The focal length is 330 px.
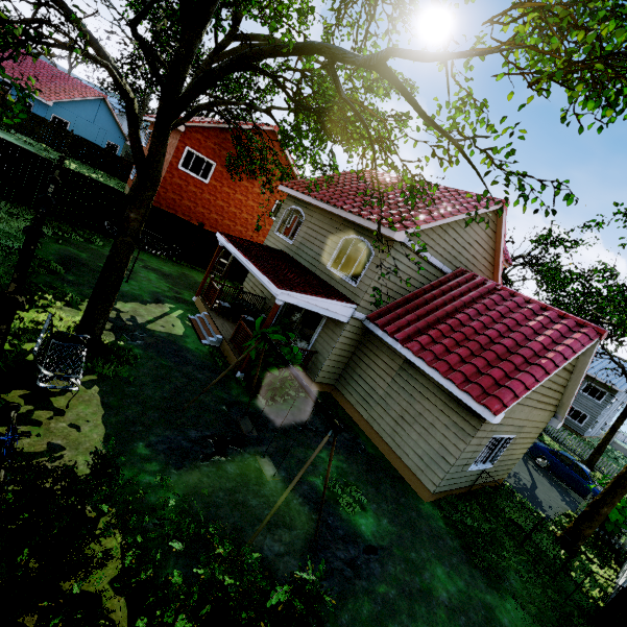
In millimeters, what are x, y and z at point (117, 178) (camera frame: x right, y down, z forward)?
(-20113, -13841, 34814)

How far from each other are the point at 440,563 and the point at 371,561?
6.58 feet

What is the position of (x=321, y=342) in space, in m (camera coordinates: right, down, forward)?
(0.33, 1.08, 12.42)

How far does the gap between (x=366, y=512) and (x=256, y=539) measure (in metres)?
3.13

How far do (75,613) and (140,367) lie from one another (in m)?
5.90

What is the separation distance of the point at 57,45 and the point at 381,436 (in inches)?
462

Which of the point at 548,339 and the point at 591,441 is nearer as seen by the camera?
the point at 548,339

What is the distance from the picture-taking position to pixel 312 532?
6.42 metres

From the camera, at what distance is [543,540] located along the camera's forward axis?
402 inches

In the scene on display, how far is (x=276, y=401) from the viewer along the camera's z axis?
10.4 m

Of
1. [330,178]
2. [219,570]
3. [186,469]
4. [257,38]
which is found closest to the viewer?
[219,570]

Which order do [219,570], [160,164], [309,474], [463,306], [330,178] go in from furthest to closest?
[330,178] > [463,306] > [309,474] > [160,164] > [219,570]

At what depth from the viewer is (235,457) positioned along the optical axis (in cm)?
728

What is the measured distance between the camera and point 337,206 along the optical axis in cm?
1295

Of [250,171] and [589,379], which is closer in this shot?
[250,171]

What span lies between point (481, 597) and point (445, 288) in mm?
8955

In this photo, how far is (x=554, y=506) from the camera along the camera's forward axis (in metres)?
13.9

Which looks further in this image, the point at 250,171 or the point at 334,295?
the point at 250,171

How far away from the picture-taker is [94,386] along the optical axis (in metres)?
7.12

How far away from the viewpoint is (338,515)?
7.20 metres

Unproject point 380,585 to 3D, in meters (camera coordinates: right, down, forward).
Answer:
(1.22, 4.95, 6.02)

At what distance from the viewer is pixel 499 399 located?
329 inches

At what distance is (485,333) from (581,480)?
1370 centimetres
